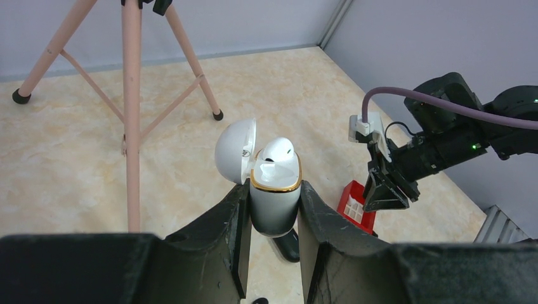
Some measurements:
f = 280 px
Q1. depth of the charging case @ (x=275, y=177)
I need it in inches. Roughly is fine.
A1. Depth: 5 inches.

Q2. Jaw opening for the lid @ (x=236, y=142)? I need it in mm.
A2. I'd estimate 17 millimeters.

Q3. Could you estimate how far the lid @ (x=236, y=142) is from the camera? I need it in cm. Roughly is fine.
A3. I'd estimate 12 centimeters.

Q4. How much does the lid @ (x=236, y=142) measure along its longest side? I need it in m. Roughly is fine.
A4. I'd say 0.03 meters.

